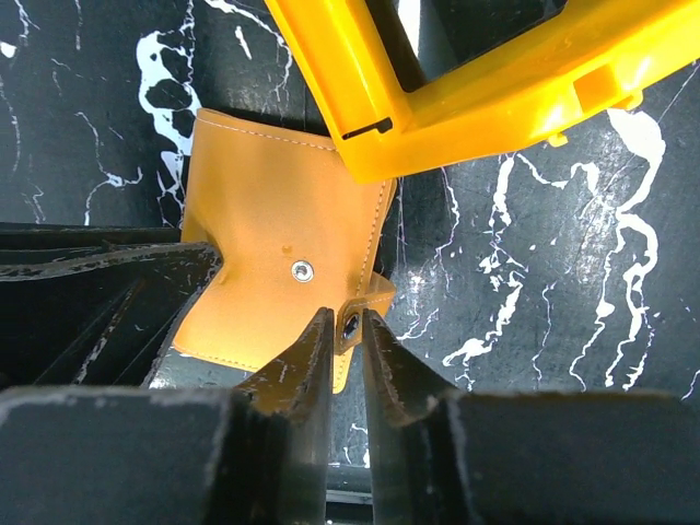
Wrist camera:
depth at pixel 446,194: 166 mm
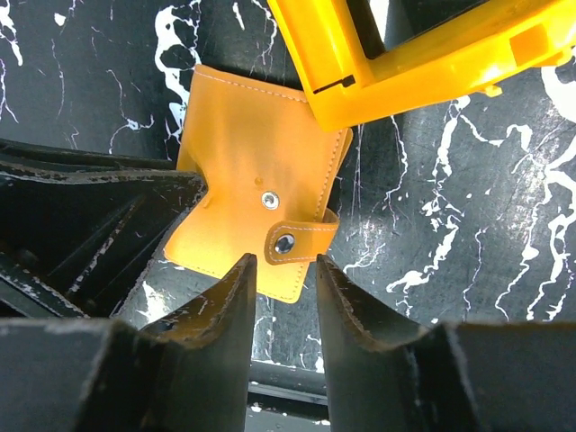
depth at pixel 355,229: 184 mm
